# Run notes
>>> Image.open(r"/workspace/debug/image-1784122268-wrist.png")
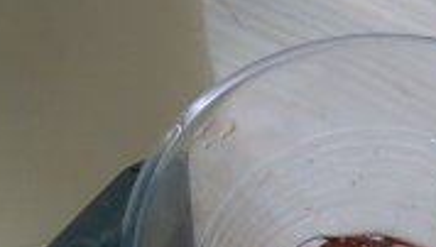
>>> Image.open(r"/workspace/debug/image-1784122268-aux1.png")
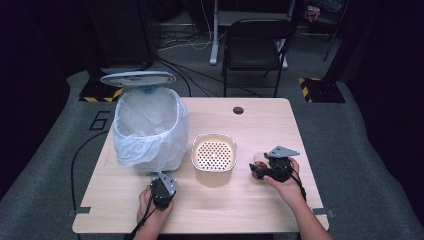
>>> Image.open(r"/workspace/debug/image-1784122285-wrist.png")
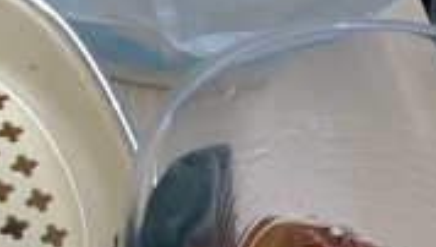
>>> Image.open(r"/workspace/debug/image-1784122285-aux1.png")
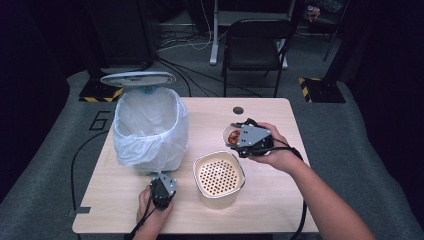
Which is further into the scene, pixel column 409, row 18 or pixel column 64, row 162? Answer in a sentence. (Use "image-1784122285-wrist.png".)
I'd go with pixel column 409, row 18.
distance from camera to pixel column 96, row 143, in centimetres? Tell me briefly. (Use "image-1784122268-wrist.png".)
Maybe 16.4 centimeters.
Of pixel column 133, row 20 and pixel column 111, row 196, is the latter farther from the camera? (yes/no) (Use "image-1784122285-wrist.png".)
no
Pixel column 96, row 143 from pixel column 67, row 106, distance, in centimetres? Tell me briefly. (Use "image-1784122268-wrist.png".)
Somewhere around 1.7 centimeters.
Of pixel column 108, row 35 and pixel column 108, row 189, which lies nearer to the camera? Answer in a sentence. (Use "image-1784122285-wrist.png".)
Pixel column 108, row 189 is closest.
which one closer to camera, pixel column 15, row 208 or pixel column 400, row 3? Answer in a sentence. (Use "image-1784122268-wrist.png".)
Pixel column 15, row 208 is nearer.
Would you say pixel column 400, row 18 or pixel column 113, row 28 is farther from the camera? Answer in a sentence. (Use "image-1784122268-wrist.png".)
Pixel column 400, row 18 is the more distant one.
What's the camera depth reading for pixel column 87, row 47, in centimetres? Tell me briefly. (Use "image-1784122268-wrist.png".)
Approximately 14.4 centimeters.
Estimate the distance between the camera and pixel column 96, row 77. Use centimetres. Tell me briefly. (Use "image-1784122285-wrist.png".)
18.0 centimeters.
